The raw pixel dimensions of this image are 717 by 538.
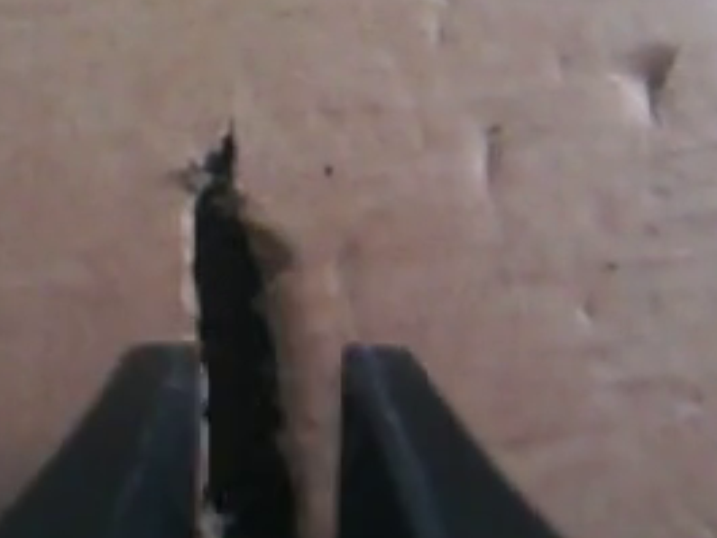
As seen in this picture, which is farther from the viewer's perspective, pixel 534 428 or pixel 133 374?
pixel 534 428

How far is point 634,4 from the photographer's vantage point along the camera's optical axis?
0.491 ft

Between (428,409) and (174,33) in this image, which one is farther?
(174,33)

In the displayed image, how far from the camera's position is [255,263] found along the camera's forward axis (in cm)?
13.9

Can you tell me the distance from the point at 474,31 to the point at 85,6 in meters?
0.043

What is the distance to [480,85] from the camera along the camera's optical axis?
145 millimetres

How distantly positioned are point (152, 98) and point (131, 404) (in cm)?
4.7

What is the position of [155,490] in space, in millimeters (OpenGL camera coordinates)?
(-14, -15, -92)

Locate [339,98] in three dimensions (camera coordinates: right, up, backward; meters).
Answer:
(-0.002, 0.018, -0.143)

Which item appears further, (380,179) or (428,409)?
(380,179)

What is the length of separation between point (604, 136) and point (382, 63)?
0.025 meters

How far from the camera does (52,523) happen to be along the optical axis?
0.284 ft

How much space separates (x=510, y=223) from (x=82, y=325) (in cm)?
4.6

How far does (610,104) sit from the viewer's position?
14.7 centimetres

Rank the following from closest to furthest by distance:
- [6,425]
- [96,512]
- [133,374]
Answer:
1. [96,512]
2. [133,374]
3. [6,425]

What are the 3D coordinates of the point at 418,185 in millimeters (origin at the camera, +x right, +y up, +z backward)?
(6, 9, -142)

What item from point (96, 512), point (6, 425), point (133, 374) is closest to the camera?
point (96, 512)

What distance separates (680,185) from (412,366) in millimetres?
47

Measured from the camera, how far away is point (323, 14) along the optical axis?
144 millimetres

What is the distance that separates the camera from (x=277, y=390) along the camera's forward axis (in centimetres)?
13.7

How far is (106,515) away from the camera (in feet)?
0.287

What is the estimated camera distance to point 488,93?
0.145 m
